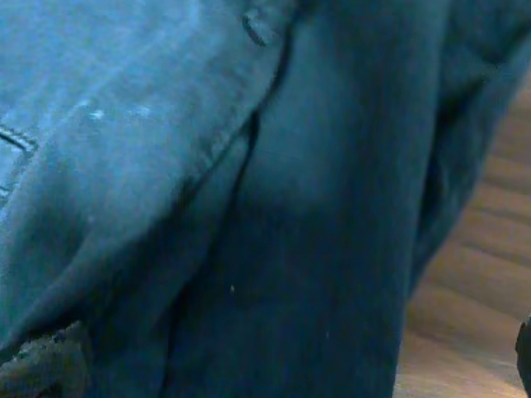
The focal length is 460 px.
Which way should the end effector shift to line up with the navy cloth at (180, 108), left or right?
left

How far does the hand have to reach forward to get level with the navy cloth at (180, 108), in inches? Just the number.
3

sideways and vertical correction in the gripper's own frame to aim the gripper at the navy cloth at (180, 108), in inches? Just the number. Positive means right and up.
(-2, 1)

